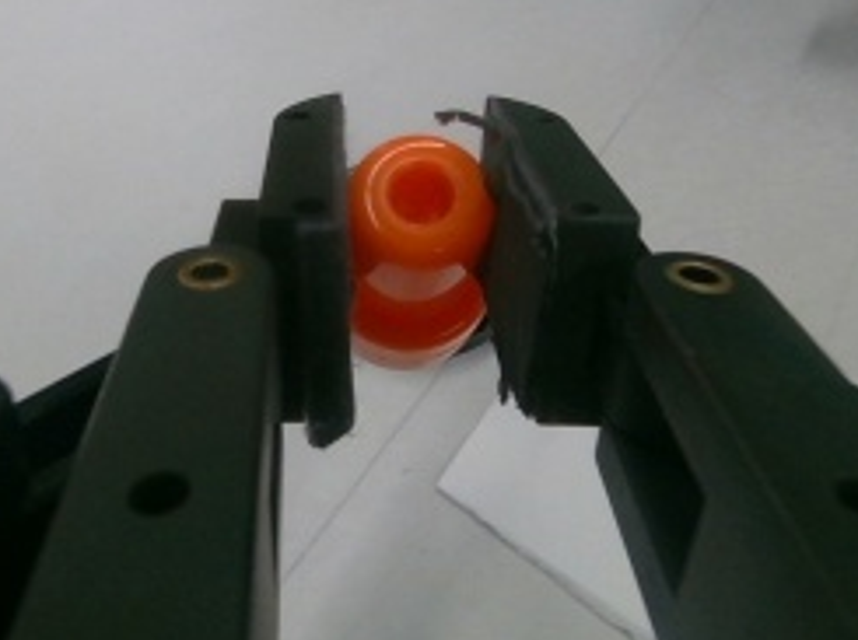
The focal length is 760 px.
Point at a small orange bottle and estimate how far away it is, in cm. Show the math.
Pixel: (418, 197)
Edge pixels: (420, 138), (420, 365)
Size in the image = 365 - 138 = 227 px
Real size ~ 3.3 cm
Depth = focal length * real size / size in the image = 760 * 3.3 / 227 = 11.0 cm
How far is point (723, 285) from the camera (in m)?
0.08
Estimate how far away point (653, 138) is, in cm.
28.7
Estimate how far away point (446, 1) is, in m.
0.33
